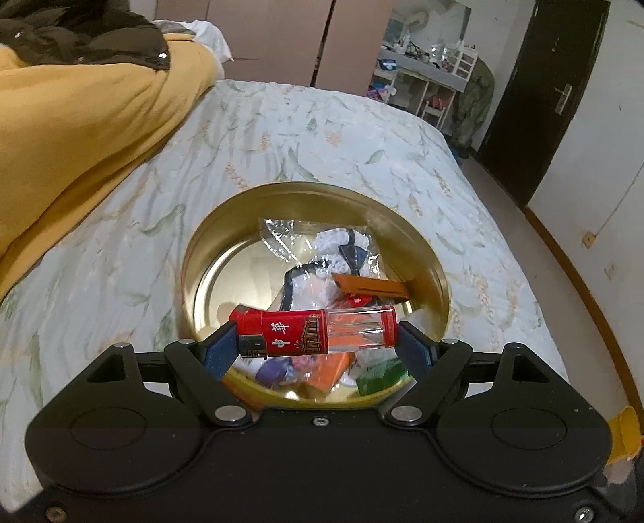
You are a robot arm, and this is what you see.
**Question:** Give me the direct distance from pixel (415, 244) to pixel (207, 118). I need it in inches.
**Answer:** 21.9 inches

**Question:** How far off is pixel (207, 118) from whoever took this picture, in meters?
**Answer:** 0.625 meters

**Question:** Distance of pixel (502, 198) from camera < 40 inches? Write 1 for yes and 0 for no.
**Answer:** 0

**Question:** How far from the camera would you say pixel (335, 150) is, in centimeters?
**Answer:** 65.6 centimeters

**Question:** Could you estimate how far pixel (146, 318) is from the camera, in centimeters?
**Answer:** 29.3 centimeters

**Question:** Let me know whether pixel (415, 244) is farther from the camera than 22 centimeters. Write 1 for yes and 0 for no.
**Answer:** 1

